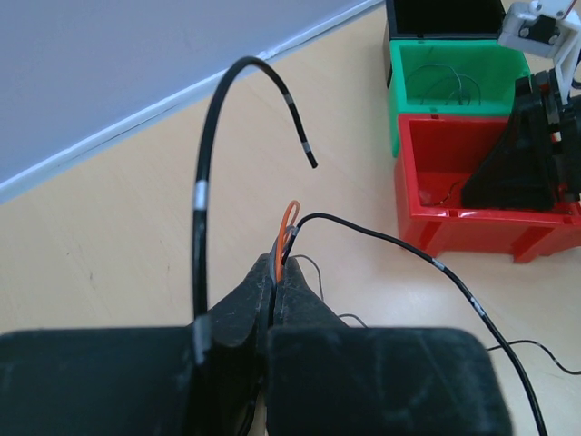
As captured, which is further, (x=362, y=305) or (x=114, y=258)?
(x=114, y=258)

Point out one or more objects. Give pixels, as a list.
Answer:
- thin black banded wire (415, 250)

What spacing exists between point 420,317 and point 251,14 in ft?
1.446

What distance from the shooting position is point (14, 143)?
1.353 feet

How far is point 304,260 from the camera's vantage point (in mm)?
357

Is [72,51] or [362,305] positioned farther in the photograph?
[72,51]

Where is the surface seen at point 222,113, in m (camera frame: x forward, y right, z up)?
(0.469, -0.093, 0.145)

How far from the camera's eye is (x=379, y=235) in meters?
0.361

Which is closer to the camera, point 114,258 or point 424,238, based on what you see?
point 424,238

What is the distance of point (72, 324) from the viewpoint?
0.334 m

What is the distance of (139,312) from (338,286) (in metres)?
0.192

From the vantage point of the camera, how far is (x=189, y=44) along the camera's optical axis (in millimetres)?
460

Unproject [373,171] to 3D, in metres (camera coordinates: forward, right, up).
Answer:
(0.409, 0.092, 0.060)

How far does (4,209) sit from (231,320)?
0.457 m

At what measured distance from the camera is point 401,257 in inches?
13.93

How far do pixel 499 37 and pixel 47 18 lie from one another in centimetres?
41.5

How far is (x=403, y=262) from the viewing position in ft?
1.153

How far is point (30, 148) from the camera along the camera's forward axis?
1.399ft
